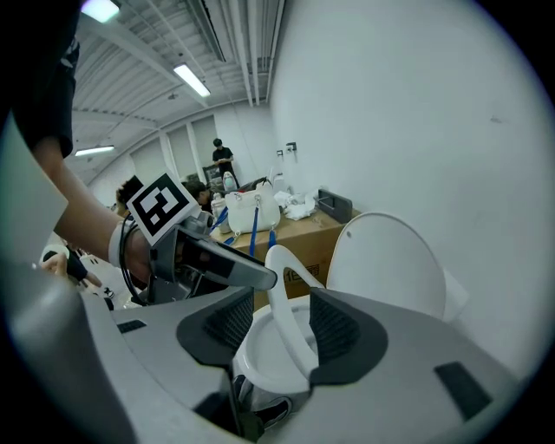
Need depth of the spot at pixel (x=196, y=148) from the camera.
316.4 centimeters
What is the distance between the camera and the spot at pixel (x=378, y=298)?
24.7 centimeters
Report the depth value at the spot at pixel (x=287, y=127).
172.7 centimeters
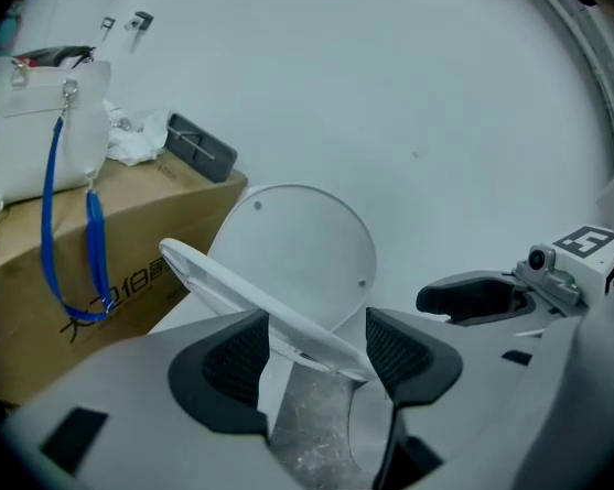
Need depth of the spot at pixel (x=410, y=143) from the camera.
39.9 centimeters
What is the distance between the camera and the spot at pixel (x=276, y=83)?
40.5 centimeters
Report the depth value at the spot at pixel (x=388, y=273).
58.6 centimeters
